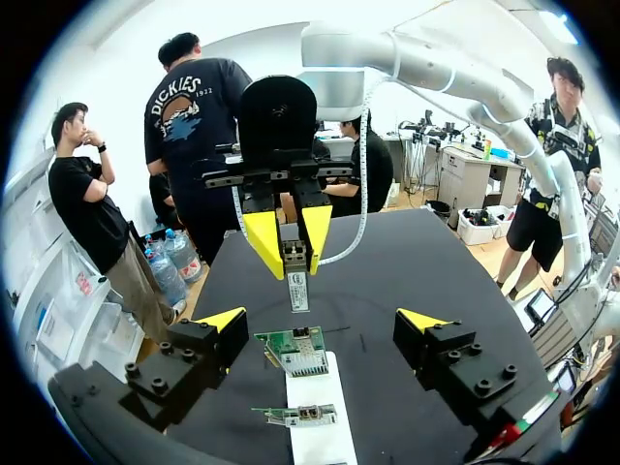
[request] How far is the point at (394, 187) from me, looking through this camera (cm)? Reply in plain English.
[reply] It's about 216.4 cm away.
[request] How far is the point at (294, 231) from me, looking through this camera (cm)? Reply in plain English.
[reply] It's about 59.3 cm away.
[request] How far is the point at (260, 279) from me, looking through this camera (cm)? Reply in plain English.
[reply] It's about 44.4 cm away.
[request] How far is the point at (416, 398) from me, looking through this camera (cm)? Reply in plain English.
[reply] It's about 20.0 cm away.
[request] How far is the point at (263, 323) from me, looking through this camera (cm)? Reply in plain English.
[reply] It's about 34.8 cm away.
